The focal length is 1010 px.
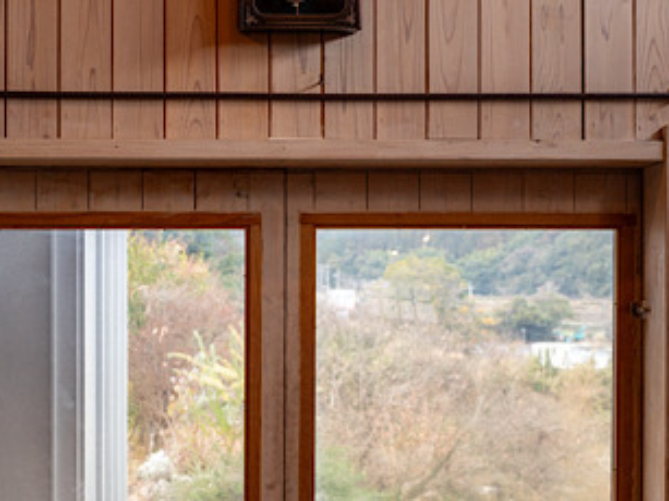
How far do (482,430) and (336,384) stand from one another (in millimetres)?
416

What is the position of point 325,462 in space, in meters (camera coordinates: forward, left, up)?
(2.71, 0.02, -0.58)

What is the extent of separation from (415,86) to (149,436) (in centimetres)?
116

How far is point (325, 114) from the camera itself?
8.60ft

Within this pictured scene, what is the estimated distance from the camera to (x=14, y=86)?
2.56 meters

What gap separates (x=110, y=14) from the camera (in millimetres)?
2591

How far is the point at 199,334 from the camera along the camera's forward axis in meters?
2.70

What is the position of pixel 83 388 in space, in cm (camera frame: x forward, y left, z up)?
(267, 67, -37)

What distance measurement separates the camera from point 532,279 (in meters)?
2.77

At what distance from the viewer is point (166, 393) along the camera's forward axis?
2694 millimetres

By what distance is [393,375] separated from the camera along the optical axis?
274cm

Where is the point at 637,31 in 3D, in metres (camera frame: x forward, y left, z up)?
(2.68, -0.78, 0.57)

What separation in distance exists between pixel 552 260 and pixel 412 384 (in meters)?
0.51

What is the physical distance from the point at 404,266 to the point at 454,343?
248 millimetres

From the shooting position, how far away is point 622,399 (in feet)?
9.10

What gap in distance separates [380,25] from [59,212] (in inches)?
38.3

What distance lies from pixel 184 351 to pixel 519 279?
929mm

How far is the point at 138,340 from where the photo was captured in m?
2.69
